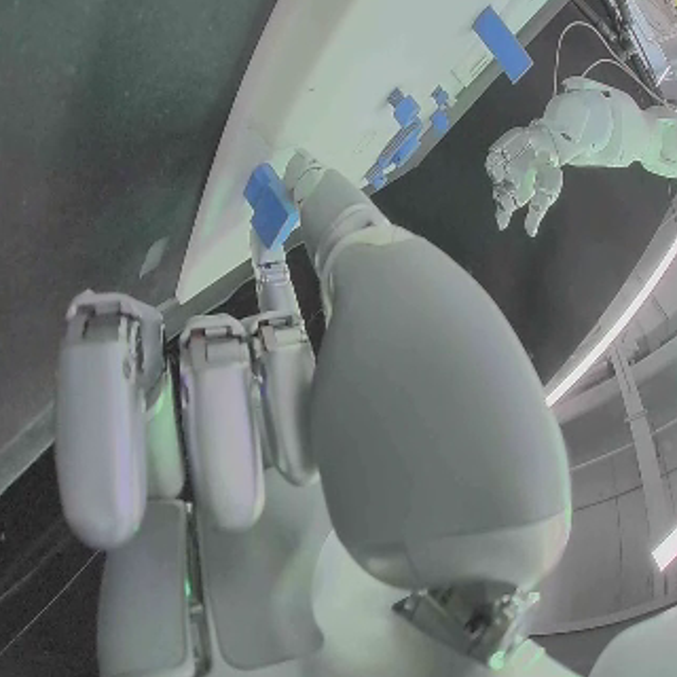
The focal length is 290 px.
Please identify which of the spot at (301, 1) and the spot at (212, 223) is nearest the camera.
The closer one is the spot at (301, 1).
Could you check which is nearer to the camera, the spot at (572, 265) or the spot at (193, 121)?
It looks like the spot at (193, 121) is nearer.
Estimate, in the real 3D scene, the distance from the spot at (572, 265) to the spot at (252, 64). Answer in centimeters. No need to be exact.
My estimate is 133 cm.
What's the z-distance of the spot at (252, 64) from the camera, in centimeters? No need to be exact.
It's about 7 cm away.
Checking: how far is the spot at (259, 96) from my camera right now, in centimeters? No need to be exact.
I'd estimate 7 cm.
How far is the spot at (273, 83) from where the picture was taken, in centimeters? No need to be exact.
Roughly 7 cm.
